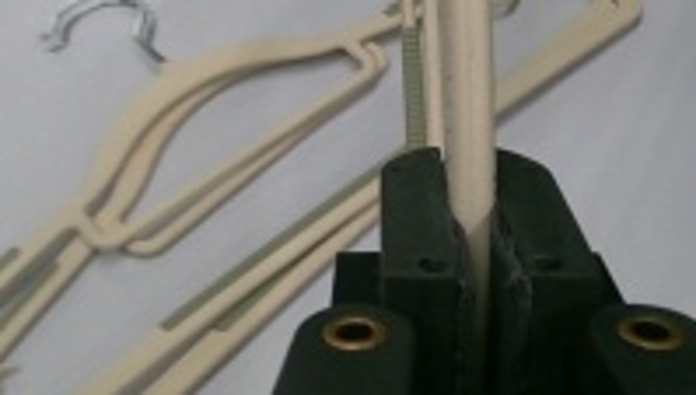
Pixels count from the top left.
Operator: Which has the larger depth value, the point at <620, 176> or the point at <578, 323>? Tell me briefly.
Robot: The point at <620, 176>, I'd say.
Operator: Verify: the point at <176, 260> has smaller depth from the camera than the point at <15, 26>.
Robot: yes
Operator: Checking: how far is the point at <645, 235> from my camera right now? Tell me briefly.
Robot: It's about 0.310 m away.
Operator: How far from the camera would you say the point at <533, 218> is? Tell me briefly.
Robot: That's 0.088 m.
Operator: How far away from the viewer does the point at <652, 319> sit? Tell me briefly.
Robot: Roughly 0.073 m.
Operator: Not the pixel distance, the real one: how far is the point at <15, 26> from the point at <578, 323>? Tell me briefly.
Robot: Around 0.402 m, point to point.
